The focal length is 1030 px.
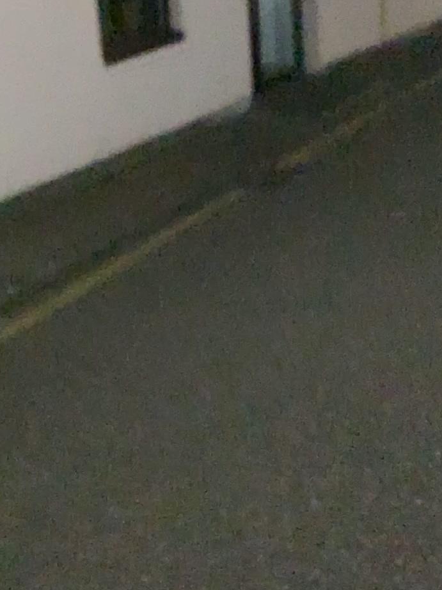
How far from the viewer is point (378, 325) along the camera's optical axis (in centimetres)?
396

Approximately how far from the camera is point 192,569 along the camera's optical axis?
8.52 ft

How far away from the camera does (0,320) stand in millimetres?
4289

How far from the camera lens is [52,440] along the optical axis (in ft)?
10.8

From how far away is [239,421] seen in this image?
3.33 meters

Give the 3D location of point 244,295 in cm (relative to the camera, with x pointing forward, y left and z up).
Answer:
(437, -10, 0)

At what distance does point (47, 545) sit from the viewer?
107 inches

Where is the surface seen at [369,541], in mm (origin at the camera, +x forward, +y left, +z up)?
(2670, -366, -607)

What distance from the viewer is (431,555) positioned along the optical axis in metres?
2.60

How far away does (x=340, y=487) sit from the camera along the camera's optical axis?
115 inches

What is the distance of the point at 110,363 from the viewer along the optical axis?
12.6 ft
